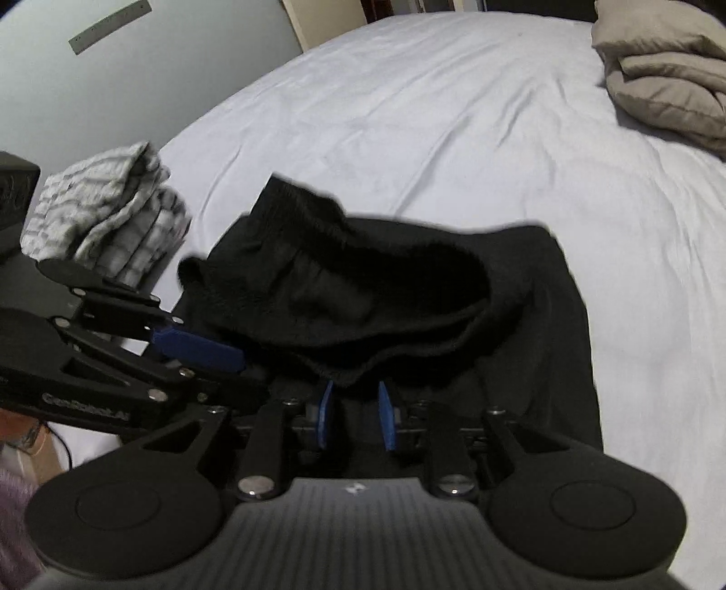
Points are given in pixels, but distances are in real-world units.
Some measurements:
- How long would a straight line from pixel <186, 275> to pixel <631, 168> be?
- 41.1 centimeters.
- Please report the distance between the lens and pixel <509, 81>.
- 39.2 centimeters.
- Of pixel <208, 182> and pixel <631, 168>, which one is farther from the camera?
- Pixel <208, 182>.
- Work out whether pixel <90, 200> or pixel <578, 333> is the more distant one.
- Pixel <90, 200>.
- how far away is pixel <186, 275> from the camera in this shot
- 19.2 centimeters.
